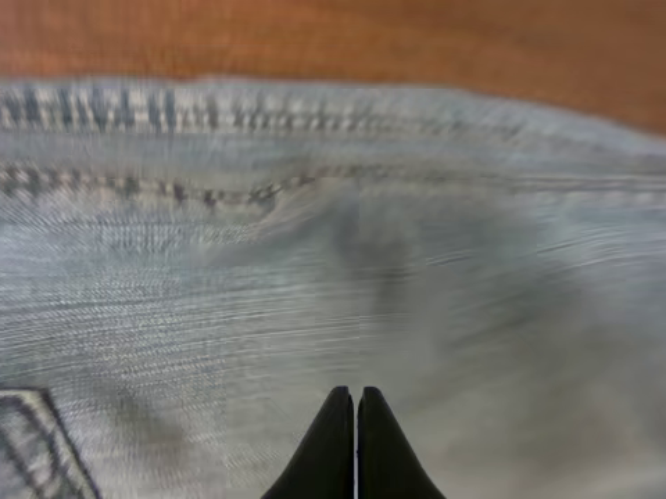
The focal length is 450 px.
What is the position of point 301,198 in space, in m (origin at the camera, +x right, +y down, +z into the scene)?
(-0.010, -0.017, 0.151)

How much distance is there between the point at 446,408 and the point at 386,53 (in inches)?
5.24

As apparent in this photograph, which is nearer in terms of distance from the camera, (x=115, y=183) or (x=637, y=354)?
(x=115, y=183)

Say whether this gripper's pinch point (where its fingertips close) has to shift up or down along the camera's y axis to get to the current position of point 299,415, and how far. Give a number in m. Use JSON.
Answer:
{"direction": "down", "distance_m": 0.021}

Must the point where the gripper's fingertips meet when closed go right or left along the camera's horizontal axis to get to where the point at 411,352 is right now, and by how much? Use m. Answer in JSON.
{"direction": "right", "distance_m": 0.024}

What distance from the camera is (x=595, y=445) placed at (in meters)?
0.190

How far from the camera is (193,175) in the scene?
0.140 meters

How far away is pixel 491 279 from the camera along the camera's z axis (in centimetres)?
17.4

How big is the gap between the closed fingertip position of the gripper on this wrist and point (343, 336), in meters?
0.059

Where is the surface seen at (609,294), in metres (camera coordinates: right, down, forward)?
(0.125, 0.020, 0.195)

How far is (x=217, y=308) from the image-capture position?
0.142 m

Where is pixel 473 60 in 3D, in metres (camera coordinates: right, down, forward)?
(0.056, -0.075, 0.174)

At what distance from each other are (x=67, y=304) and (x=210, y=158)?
0.190 feet

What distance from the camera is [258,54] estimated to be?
0.485 ft

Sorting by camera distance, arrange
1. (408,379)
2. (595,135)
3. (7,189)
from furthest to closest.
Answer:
(595,135)
(408,379)
(7,189)

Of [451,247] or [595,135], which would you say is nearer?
[451,247]

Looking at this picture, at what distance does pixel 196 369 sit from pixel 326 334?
0.139 ft

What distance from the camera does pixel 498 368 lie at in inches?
6.87

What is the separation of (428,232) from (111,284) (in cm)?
10.5

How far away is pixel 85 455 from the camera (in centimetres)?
12.9

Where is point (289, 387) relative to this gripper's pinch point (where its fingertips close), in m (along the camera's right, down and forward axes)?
(-0.019, 0.011, 0.053)

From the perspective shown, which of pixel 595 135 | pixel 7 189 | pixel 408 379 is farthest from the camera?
pixel 595 135

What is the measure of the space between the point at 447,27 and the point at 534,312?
0.119m

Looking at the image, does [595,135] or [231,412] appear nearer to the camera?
[231,412]

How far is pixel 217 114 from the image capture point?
14.3 cm

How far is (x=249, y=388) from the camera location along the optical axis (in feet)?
0.472
